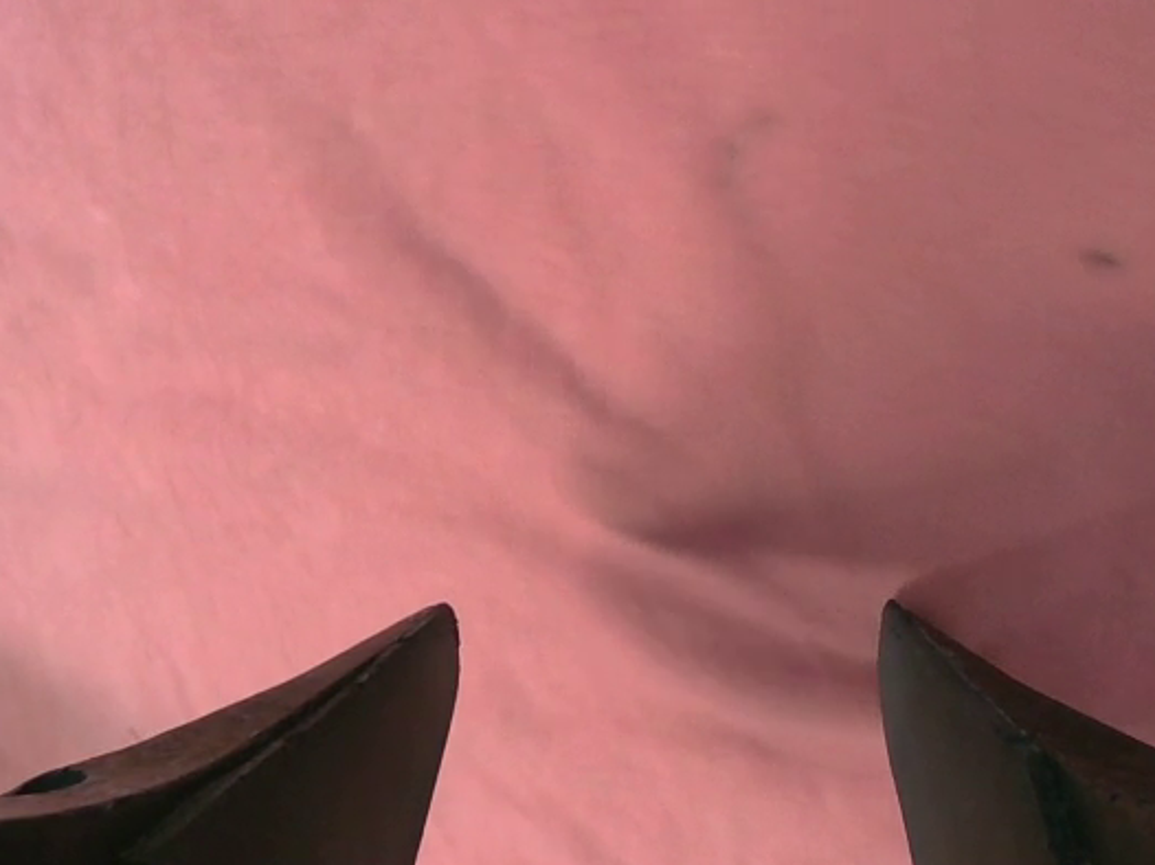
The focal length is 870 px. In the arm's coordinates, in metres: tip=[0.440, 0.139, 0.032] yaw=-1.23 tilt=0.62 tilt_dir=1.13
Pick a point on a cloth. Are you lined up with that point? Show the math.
Cloth: pixel (662, 336)
Where the gripper would land if lowered vertically: (713, 580)
Offset right in the picture ≈ -0.010 m
Offset up in the picture ≈ 0.046 m
Picture right, in the arm's axes = (cos(yaw), sin(yaw)) = (cos(-1.23), sin(-1.23)) = (0.334, -0.942)
Picture up, in the arm's axes = (-sin(yaw), cos(yaw)) = (0.942, 0.334)
Move = offset right × picture right + offset up × picture up = -0.010 × (0.334, -0.942) + 0.046 × (0.942, 0.334) = (0.040, 0.025) m
Target = tip + move = (0.440, 0.139) + (0.040, 0.025) = (0.480, 0.164) m
Distance to move = √(0.040² + 0.025²) = 0.047 m
Lined up (within 0.02 m)? 0.047 ≥ 0.02, so no
